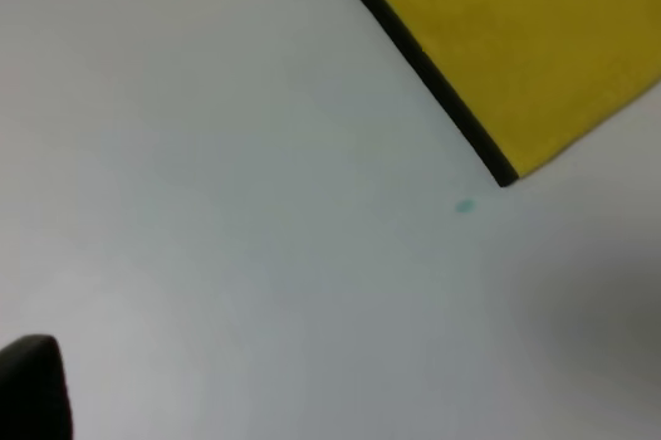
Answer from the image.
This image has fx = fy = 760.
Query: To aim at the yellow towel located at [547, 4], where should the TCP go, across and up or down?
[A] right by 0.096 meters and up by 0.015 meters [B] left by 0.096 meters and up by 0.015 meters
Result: A
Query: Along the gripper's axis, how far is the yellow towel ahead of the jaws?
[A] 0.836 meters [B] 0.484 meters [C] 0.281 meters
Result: C
